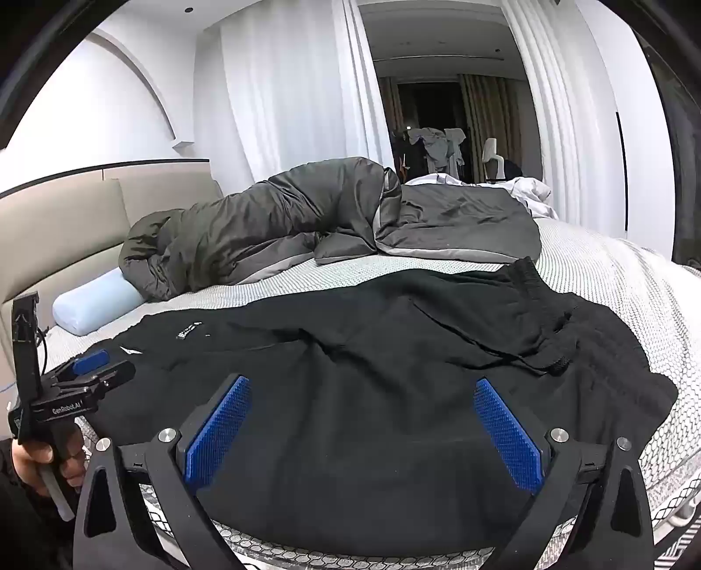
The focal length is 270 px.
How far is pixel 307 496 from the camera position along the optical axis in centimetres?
13.3

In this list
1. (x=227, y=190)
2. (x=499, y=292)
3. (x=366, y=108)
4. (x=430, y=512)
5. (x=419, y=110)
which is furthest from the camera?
(x=419, y=110)

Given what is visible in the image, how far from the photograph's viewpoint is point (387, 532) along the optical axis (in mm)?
106

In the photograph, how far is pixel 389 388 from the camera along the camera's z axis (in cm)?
22.0

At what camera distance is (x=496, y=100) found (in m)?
2.95

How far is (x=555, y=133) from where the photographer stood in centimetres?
123.0

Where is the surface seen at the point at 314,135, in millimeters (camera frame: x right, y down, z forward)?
(-349, -1256, 1743)

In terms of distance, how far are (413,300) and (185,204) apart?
81.36 inches

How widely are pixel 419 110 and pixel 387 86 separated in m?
0.63

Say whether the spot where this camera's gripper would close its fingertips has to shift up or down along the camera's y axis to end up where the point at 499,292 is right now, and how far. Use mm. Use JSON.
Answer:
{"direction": "up", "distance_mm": 50}

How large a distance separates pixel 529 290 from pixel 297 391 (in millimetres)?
343

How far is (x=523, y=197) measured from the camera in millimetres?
1172

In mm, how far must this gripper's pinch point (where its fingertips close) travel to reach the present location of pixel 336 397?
104

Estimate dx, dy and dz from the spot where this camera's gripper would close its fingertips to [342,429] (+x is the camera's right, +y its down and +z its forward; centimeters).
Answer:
(-1.4, 6.0, 6.0)

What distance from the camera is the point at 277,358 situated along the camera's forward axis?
11.47 inches

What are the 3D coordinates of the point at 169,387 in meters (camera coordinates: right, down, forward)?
(-0.243, 0.109, 0.268)

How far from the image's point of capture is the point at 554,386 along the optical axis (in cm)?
17.7

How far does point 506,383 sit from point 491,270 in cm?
37.5

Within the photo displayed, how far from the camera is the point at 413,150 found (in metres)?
3.17

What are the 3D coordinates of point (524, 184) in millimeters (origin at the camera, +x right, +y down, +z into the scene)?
(915, -651, 1203)

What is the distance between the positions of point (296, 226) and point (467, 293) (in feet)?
2.30

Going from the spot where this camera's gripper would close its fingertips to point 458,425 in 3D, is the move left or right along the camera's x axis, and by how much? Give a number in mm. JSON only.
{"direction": "right", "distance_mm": 71}

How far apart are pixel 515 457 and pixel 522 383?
16.3cm

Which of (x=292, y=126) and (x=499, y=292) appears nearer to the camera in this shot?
(x=499, y=292)

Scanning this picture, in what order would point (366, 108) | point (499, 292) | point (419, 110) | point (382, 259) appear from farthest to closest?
point (419, 110), point (366, 108), point (382, 259), point (499, 292)

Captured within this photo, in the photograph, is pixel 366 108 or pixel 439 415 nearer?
pixel 439 415

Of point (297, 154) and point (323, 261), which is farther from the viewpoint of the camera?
point (297, 154)
